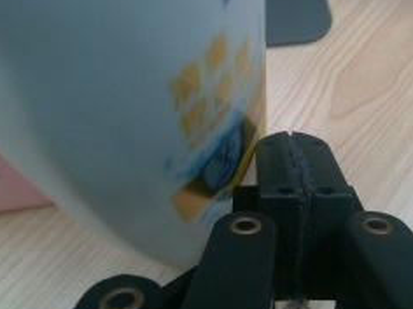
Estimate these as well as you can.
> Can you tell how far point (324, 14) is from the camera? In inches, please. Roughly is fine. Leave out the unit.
7
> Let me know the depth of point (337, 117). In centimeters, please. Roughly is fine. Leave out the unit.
15
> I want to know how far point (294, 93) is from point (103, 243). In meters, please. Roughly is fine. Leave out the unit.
0.10
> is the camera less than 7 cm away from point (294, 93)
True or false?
false
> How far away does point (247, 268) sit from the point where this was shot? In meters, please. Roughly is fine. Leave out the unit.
0.06
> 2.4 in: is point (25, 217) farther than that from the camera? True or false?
true
